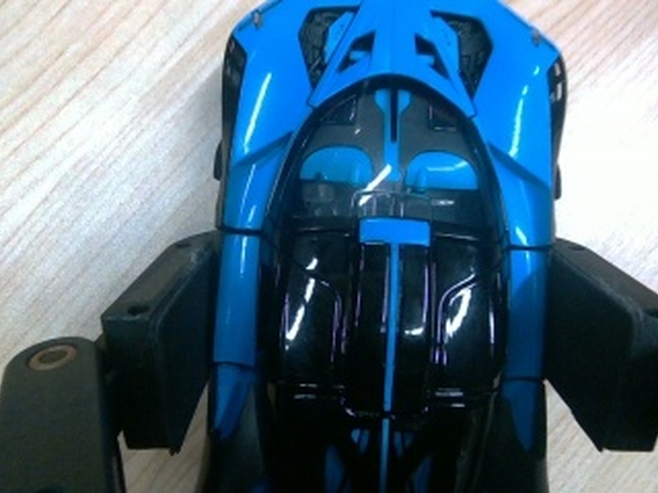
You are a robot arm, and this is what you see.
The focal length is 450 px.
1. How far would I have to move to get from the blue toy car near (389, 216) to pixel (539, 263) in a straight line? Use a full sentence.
Pixel (539, 263) lies at a distance from the blue toy car near (389, 216) of about 0.028 m.
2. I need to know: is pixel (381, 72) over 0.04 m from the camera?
Yep
